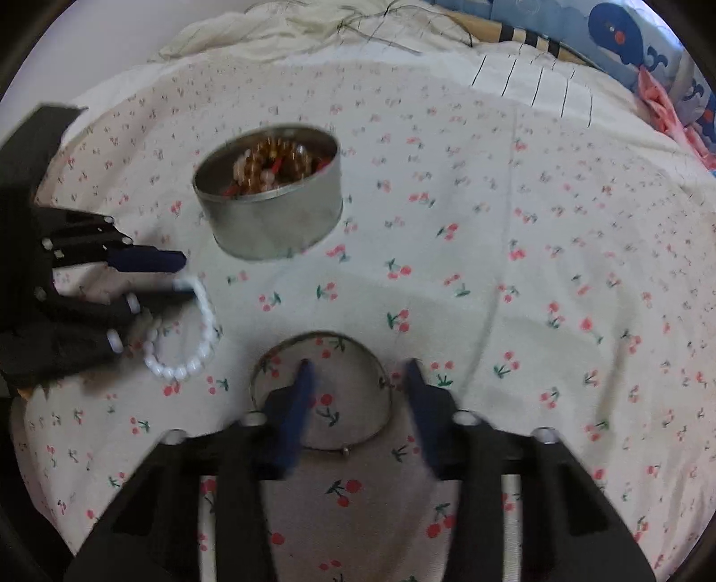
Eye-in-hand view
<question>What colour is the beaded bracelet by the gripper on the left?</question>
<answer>White</answer>
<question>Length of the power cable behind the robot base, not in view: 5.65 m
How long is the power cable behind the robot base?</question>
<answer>The power cable behind the robot base is 5.65 m long.</answer>
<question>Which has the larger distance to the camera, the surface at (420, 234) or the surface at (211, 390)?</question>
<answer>the surface at (420, 234)</answer>
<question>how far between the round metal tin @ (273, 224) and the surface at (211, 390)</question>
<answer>96 mm</answer>
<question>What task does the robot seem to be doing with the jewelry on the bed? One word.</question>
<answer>Sorting</answer>
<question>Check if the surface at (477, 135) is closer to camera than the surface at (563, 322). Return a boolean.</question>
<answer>false</answer>
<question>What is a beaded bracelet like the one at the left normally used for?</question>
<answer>It's worn around the wrist as jewelry.</answer>
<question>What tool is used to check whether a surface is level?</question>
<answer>A spirit level</answer>
